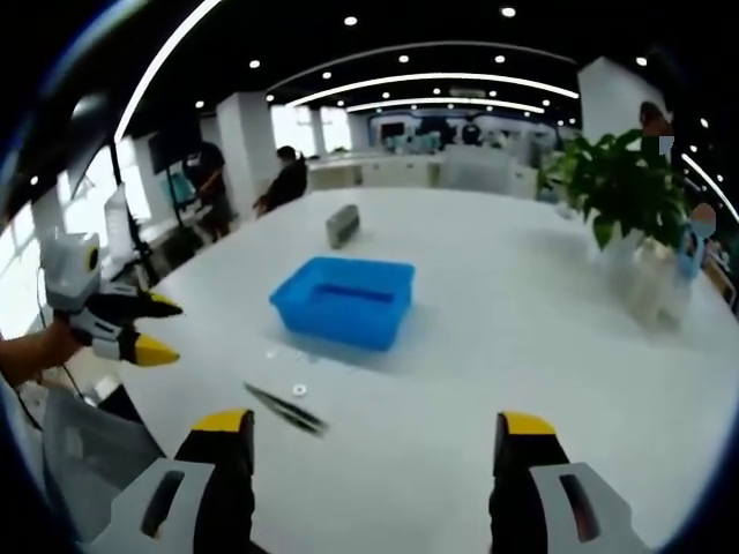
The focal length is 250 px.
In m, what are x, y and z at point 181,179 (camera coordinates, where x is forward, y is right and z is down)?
(1.204, -1.364, -0.816)

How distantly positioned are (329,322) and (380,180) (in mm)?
2623

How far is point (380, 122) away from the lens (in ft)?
14.897

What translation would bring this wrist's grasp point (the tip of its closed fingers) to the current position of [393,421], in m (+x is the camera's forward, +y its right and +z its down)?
(0.085, 0.015, 0.061)

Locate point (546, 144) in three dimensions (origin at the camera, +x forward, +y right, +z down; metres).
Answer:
(2.961, 3.142, -2.692)

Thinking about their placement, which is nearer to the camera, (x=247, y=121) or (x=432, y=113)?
(x=247, y=121)

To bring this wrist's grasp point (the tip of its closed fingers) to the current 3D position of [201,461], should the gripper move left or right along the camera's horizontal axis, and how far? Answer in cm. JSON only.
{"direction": "left", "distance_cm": 6.4}

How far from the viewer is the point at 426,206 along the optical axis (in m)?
0.759

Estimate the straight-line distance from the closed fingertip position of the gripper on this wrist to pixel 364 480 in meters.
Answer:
0.105

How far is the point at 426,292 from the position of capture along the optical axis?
372 millimetres

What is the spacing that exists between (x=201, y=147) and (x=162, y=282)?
134.0 cm

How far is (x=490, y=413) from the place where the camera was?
0.200 m

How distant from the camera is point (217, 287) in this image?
0.462 m

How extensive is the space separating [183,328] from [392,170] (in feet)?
8.467

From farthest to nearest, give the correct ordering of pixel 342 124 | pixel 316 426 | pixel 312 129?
pixel 342 124 > pixel 312 129 > pixel 316 426

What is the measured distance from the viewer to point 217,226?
2062 millimetres

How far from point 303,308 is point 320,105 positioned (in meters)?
6.200

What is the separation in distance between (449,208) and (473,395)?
64.6 centimetres

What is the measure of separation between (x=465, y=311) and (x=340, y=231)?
1.062ft

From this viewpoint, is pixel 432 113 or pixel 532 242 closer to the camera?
pixel 532 242

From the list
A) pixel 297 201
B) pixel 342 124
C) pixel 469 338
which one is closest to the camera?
pixel 469 338

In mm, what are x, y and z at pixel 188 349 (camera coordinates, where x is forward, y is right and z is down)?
(308, -300, 91)

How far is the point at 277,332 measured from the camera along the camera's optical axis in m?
0.329

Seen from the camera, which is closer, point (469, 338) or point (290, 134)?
point (469, 338)

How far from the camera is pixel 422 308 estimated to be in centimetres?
34.4

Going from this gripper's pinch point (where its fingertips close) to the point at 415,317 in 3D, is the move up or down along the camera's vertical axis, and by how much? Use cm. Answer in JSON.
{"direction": "up", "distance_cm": 2.8}

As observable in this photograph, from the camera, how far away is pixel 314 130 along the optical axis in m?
4.651
